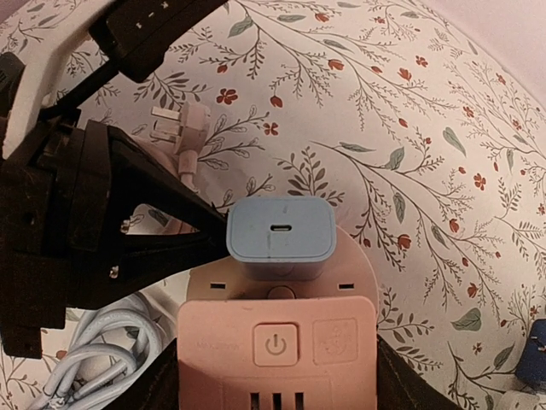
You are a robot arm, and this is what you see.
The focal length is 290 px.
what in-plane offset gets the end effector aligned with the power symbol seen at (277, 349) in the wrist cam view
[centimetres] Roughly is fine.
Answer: left: 0 centimeters, up: 2 centimeters
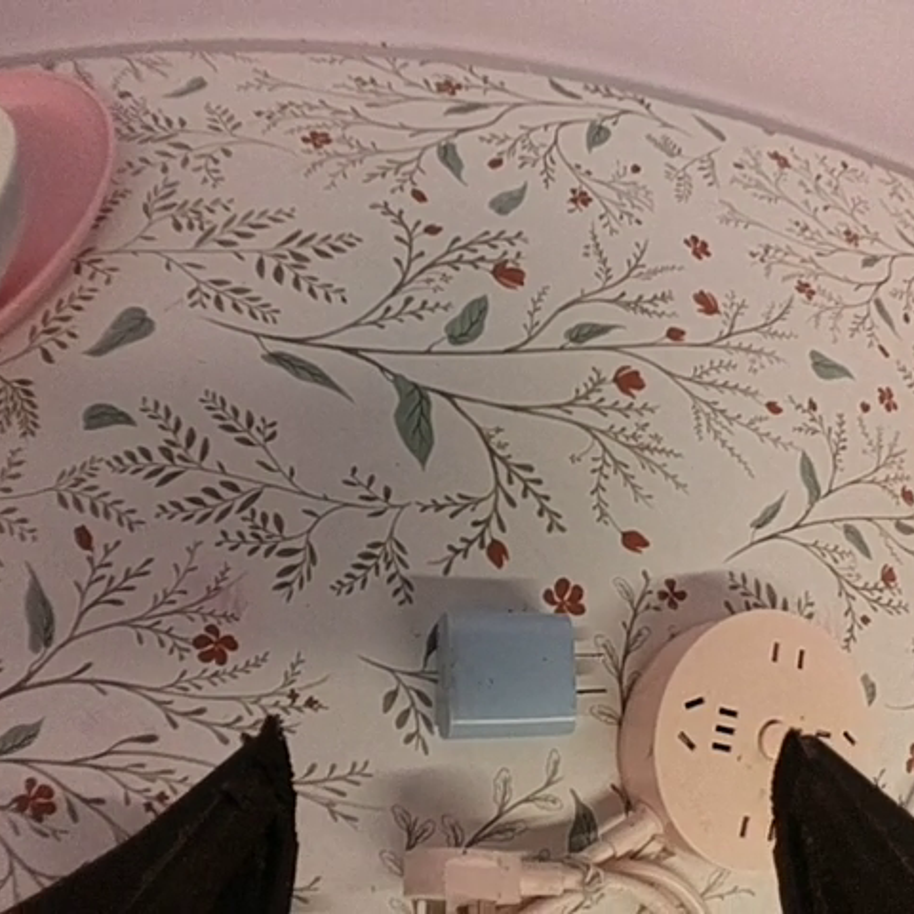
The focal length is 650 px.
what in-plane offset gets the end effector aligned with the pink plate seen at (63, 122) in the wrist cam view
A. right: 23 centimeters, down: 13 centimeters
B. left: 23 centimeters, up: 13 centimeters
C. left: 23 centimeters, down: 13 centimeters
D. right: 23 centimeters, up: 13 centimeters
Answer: B
